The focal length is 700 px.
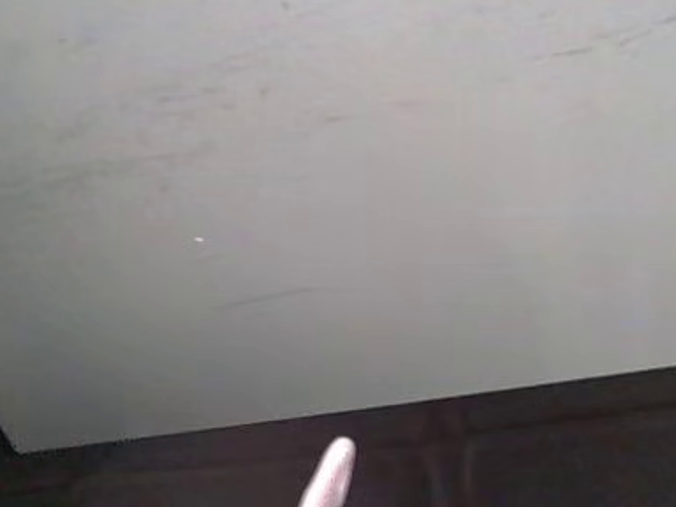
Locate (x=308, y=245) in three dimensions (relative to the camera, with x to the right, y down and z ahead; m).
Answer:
(-0.033, -0.008, 0.782)

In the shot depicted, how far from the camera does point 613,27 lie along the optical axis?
0.642m

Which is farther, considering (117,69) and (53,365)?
(53,365)

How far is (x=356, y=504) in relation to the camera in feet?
1.362

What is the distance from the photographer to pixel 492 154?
0.709m

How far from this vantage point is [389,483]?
0.423 metres

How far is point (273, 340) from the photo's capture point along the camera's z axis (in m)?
0.851

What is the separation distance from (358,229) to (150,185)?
0.778 ft

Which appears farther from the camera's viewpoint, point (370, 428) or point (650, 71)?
point (650, 71)

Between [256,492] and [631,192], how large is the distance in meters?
0.487

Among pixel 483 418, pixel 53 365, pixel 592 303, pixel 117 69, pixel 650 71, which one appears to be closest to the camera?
pixel 483 418

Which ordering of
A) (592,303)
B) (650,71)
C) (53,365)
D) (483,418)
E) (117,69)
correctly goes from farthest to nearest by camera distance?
(53,365) → (592,303) → (117,69) → (650,71) → (483,418)

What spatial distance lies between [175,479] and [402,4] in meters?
0.462

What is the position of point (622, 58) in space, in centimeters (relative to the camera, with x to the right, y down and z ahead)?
(26.0, -17.7, 65.4)

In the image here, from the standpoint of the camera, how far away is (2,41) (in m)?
0.716

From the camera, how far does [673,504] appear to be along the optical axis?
1.173 feet

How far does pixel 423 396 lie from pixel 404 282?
0.535ft

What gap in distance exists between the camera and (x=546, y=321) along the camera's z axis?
0.789 meters

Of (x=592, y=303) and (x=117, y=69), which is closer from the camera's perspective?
(x=117, y=69)

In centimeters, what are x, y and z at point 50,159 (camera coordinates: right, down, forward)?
(-32.4, -10.6, 77.3)

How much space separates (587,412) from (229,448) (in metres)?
0.244

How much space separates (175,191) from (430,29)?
1.052 ft

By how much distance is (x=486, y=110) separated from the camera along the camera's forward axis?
0.689 meters
